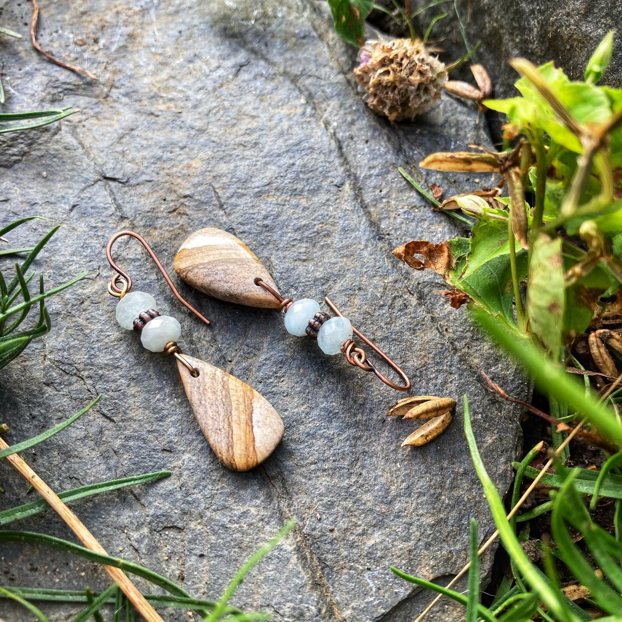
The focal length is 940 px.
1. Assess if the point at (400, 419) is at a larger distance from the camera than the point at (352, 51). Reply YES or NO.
NO.
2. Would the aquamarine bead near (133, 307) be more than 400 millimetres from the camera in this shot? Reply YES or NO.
NO.
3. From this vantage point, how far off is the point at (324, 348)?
Roughly 192 millimetres.
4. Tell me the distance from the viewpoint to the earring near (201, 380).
Approximately 188 millimetres.
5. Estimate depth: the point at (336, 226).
It's roughly 208 millimetres from the lens.
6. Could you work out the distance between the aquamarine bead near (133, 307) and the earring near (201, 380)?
Roughly 21 millimetres in a straight line.
